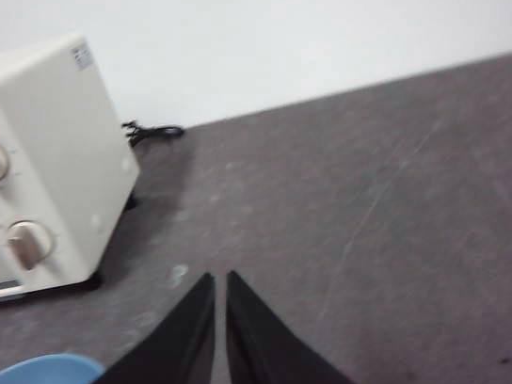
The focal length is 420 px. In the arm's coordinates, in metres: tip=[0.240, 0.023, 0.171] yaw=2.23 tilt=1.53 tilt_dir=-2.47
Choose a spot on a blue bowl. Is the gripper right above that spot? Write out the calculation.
Blue bowl: pixel (56, 376)
Where the gripper would land: below the picture
Offset right in the picture ~ -0.131 m
Offset up in the picture ~ 0.086 m
Picture right, in the arm's axes = (cos(yaw), sin(yaw)) = (cos(2.23), sin(2.23)) = (-0.612, 0.790)
Picture up, in the arm's axes = (-sin(yaw), cos(yaw)) = (-0.790, -0.612)
Move = offset right * picture right + offset up * picture up = -0.131 * (-0.612, 0.790) + 0.086 * (-0.790, -0.612) = (0.012, -0.156) m
Target = tip + move = (0.240, 0.023) + (0.012, -0.156) = (0.252, -0.133) m
Length of the move = sqrt(0.012**2 + (-0.156)**2) = 0.156 m
Lined up (within 0.02 m)? 0.156 >= 0.02, so no
